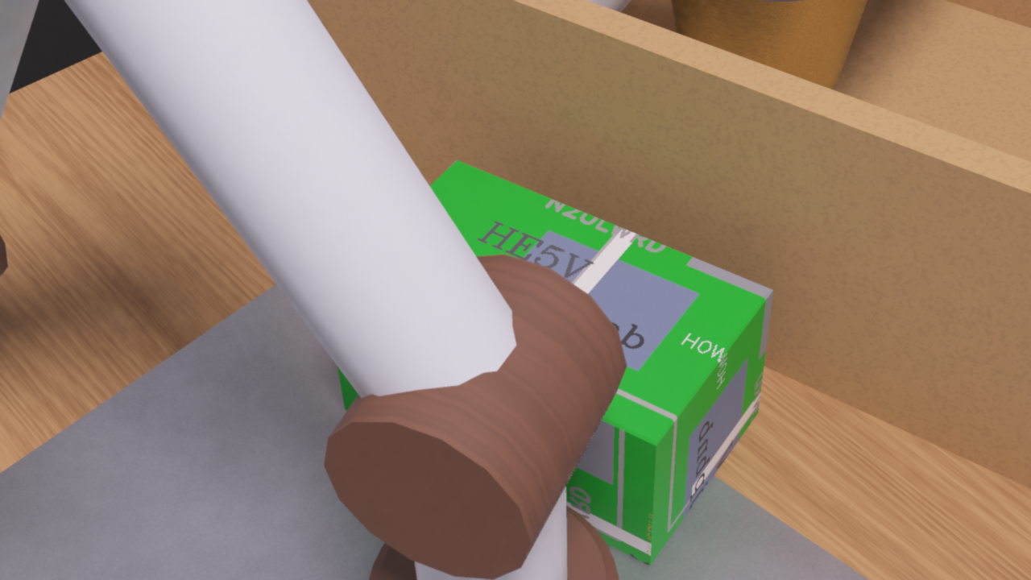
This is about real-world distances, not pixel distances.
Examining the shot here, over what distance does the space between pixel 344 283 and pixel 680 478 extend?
173mm

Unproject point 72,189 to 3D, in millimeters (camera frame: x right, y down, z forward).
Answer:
(-186, -42, 633)

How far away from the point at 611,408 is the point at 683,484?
4.8 centimetres

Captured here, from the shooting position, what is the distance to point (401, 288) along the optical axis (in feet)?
1.147

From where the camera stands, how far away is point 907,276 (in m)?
0.481

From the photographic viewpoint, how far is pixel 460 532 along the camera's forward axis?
37.5 cm

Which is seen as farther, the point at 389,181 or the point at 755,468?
the point at 755,468

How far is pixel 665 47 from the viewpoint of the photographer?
0.488 m

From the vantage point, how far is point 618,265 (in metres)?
0.498

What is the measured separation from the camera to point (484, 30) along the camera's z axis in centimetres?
52.8

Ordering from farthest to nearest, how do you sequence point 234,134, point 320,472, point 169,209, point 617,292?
point 169,209, point 320,472, point 617,292, point 234,134

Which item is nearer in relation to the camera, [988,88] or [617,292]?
[617,292]

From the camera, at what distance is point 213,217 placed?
2.026 feet

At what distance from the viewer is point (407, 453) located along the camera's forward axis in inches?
14.22

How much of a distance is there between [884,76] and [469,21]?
224 mm

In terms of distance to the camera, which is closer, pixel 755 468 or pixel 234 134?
pixel 234 134

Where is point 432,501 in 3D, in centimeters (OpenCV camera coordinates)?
(-2.0, 5.2, 37.0)

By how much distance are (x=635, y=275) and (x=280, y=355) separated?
0.147 metres

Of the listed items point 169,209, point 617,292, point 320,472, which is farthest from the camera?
point 169,209

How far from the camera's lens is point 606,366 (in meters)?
0.391

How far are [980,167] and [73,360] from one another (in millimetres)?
332

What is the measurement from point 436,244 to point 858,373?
220mm

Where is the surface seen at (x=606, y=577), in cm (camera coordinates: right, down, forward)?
(2.7, 8.5, 44.6)
